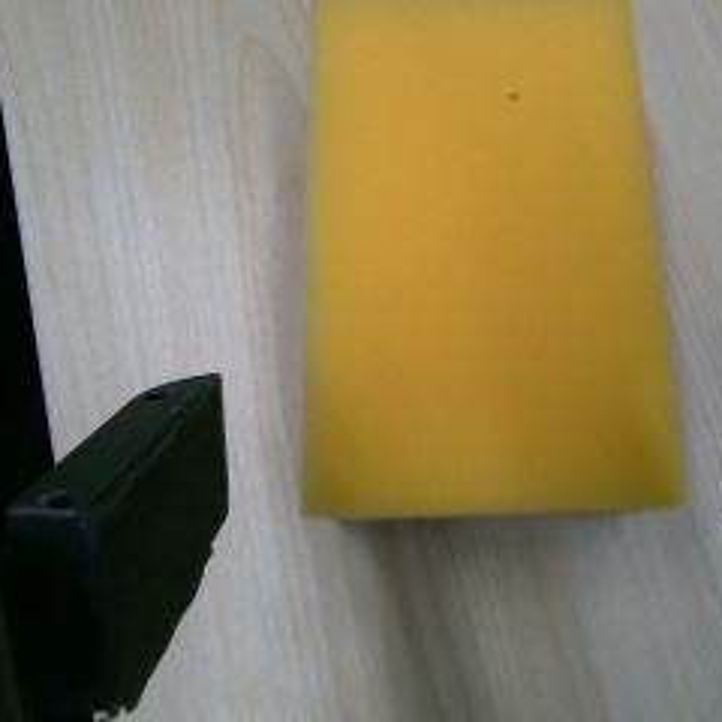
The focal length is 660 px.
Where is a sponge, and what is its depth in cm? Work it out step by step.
Location: (491, 401)
Opposite edges: (308, 258), (657, 258)
Apparent size = 657 - 308 = 349 px
Physical size: about 6.8 cm
Depth = focal length * physical size / apparent size = 660 * 6.8 / 349 = 12.9 cm
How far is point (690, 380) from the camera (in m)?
0.16
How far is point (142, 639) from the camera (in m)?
0.07
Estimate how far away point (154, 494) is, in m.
0.07
